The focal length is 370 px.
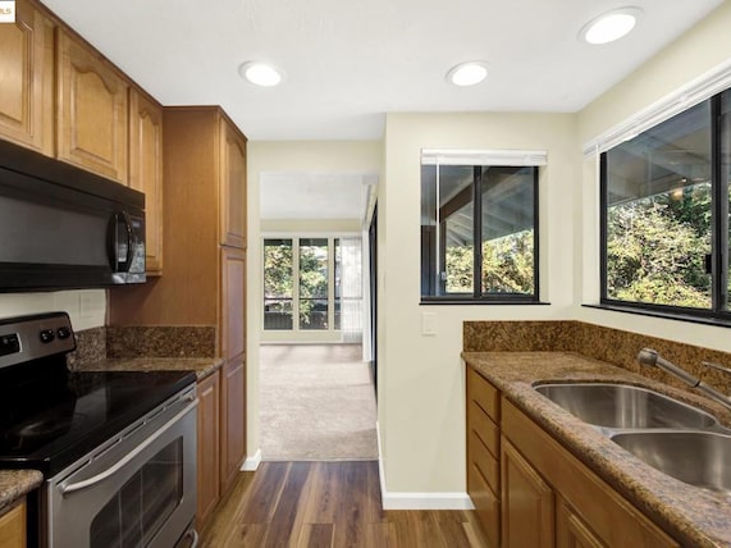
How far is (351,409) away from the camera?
12.6 feet

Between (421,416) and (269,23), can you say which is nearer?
(269,23)

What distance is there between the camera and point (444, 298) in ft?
7.68

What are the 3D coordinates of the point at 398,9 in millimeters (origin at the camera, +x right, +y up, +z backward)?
(120, 963, -1348)

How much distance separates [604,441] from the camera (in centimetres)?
106

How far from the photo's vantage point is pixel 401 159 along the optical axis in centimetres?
220

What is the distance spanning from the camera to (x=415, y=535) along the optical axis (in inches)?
77.8

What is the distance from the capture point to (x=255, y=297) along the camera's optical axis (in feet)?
8.80

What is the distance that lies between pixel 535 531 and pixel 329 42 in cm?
205

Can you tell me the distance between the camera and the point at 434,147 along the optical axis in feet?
7.32

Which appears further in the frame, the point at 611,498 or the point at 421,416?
the point at 421,416

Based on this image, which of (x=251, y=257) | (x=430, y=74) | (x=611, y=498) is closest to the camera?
(x=611, y=498)

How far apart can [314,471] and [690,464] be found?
7.00 feet

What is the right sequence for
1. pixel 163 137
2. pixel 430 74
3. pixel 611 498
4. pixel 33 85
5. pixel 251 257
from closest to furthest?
1. pixel 611 498
2. pixel 33 85
3. pixel 430 74
4. pixel 163 137
5. pixel 251 257

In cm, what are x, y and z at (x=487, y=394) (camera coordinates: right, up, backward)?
(60, -60, -185)

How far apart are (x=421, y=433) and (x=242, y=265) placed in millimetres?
1600

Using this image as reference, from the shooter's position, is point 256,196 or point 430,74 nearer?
point 430,74

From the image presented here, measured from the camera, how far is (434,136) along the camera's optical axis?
223 centimetres

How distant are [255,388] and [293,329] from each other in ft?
15.0

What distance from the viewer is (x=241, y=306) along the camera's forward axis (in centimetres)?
250

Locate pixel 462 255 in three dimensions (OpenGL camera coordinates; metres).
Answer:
(0.64, 0.12, -2.45)

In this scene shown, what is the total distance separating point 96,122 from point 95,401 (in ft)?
3.91

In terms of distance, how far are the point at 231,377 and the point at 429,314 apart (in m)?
1.29
